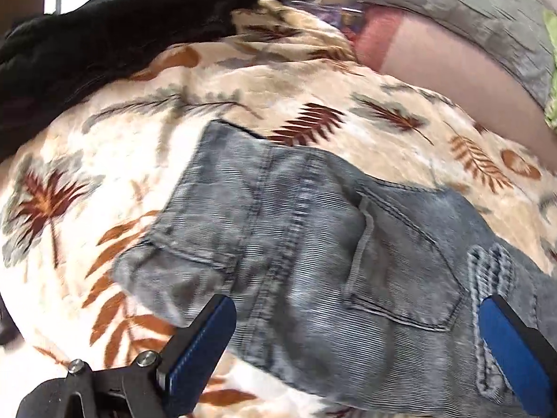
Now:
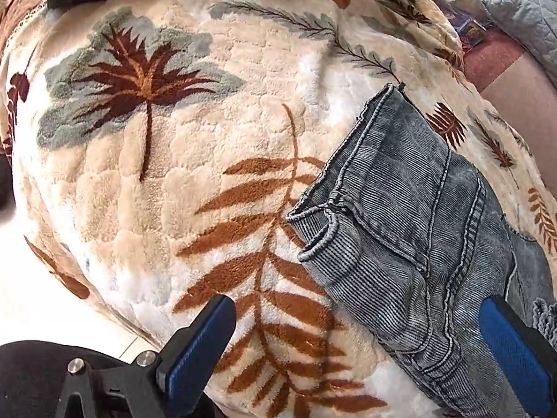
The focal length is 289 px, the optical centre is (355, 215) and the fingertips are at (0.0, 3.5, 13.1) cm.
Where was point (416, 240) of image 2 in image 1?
[224, 244]
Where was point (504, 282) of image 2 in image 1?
[346, 249]
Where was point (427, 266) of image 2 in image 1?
[229, 263]
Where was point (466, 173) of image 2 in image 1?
[291, 163]
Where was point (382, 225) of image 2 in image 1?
[185, 242]
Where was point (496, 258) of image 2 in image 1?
[328, 231]
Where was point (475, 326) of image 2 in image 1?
[315, 305]
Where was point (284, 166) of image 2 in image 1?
[133, 225]
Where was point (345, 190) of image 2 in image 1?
[155, 227]
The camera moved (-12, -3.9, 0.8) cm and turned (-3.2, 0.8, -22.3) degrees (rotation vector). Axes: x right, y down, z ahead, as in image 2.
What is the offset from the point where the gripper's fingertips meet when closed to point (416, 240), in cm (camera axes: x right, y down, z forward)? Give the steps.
Same point in image 1: (224, 244)
Lens distortion: small
Without the rotation = (224, 244) rotated by (3.2, -0.8, 22.3) degrees = (221, 175)
Parallax in x = 221 - 416 = -195 px
Pixels from centre = 221 - 355 = -134 px
Depth = (focal length · move right - pixels from centre · move ahead) / parallax = (289 · (-12) - (-134) · 0.8) / (-195) = (-3468 - (-107.2)) / (-195) = -3360.8 / (-195) = 17.2 cm
Right of the camera = (x - centre x) · depth / focal length = (416 - 355) · 17.2 / 289 = 3.6 cm
Down from the camera = (y - centre y) · depth / focal length = (240 - 215) · 17.2 / 289 = 1.5 cm
From the fingertips = (right, down, depth) - fingertips = (3.6, 1.5, 17.2) - (0.0, 3.5, 13.1) = (3.6, -2.0, 4.1) cm
Between the fingers? no
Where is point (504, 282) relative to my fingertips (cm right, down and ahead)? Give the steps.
Same point in image 1: (346, 249)
Lens distortion: too large to triangulate
Estimated depth ≈ 18.4 cm
Right of the camera ≈ 10.7 cm
Down from the camera ≈ 4.9 cm
From the fingertips = (right, down, depth) - fingertips = (10.7, 4.9, 18.4) - (0.0, 3.5, 13.1) = (10.7, 1.4, 5.3) cm
Between the fingers? no
